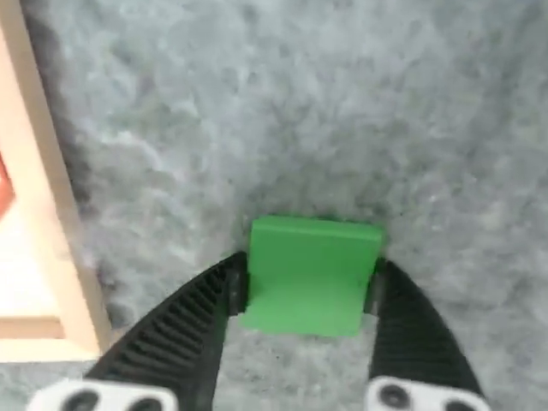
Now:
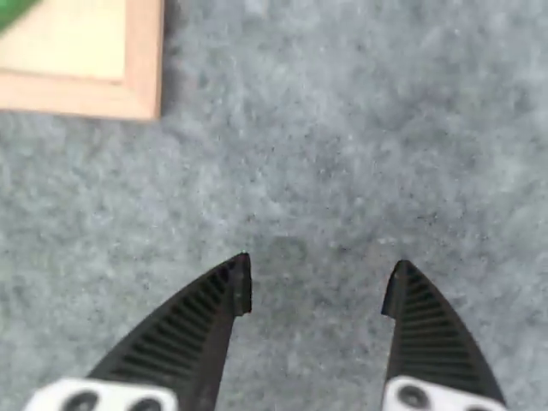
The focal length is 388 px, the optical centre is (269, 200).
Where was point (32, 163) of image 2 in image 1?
[25, 368]
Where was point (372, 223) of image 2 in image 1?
[337, 397]
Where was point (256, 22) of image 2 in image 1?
[191, 246]
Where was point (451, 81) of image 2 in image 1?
[427, 279]
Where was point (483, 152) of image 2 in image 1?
[465, 338]
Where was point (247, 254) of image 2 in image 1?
on the gripper
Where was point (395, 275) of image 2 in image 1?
on the gripper
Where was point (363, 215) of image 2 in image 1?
[326, 391]
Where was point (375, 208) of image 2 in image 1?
[339, 386]
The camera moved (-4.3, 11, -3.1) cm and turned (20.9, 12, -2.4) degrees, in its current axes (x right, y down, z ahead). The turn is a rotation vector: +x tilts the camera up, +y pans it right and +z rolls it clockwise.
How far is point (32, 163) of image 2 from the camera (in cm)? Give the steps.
Match in image 1: (25, 368)
Lens distortion: small
With the camera's turn undone = (25, 368) rotated by (-20.9, -12, 2.4) degrees = (-237, 631)
Parallax in y = 631 − 163 = 468 px
Pixels from centre = 631 − 200 = 431 px
Depth = (focal length × move down − pixels from centre × move ahead) ÷ parallax = (388 × 11 − 431 × (-3.1)) ÷ 468 = (4268 − (-1336.1)) ÷ 468 = 5604.1 ÷ 468 = 12.0 cm
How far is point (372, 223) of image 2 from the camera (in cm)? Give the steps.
Match in image 1: (337, 397)
Lens distortion: small
With the camera's turn undone = (337, 397) rotated by (-20.9, -12, 2.4) degrees = (248, 625)
Parallax in y = 625 − 223 = 402 px
Pixels from centre = 625 − 200 = 425 px
Depth = (focal length × move down − pixels from centre × move ahead) ÷ parallax = (388 × 11 − 425 × (-3.1)) ÷ 402 = (4268 − (-1317.5)) ÷ 402 = 5585.5 ÷ 402 = 13.9 cm
